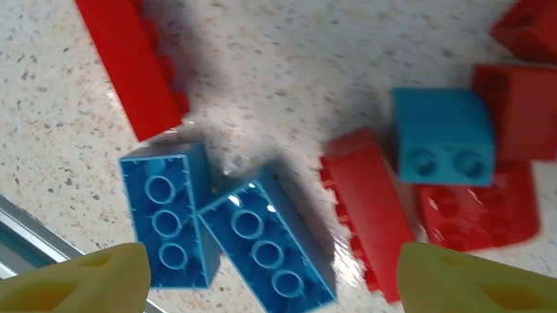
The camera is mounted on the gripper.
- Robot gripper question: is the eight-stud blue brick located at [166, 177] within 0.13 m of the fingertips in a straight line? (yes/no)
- Yes.
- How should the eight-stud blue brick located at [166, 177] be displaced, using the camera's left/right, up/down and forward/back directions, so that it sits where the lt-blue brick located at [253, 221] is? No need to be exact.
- Right 0.04 m, then down 0.02 m, then forward 0.00 m.
